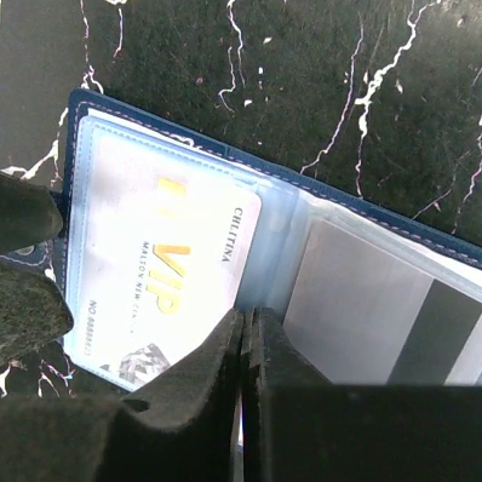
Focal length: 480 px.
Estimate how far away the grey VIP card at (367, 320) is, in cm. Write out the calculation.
Real size ≈ 5.5 cm
Opposite edges: (295, 284), (477, 375)
Size in pixels = √((477 - 295)² + (375 - 284)²) = 203 px
Depth = focal length · real size / size in pixels = 480 · 5.5 / 203 = 13.0 cm
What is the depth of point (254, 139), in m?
0.135
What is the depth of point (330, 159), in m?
0.128
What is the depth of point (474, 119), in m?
0.111
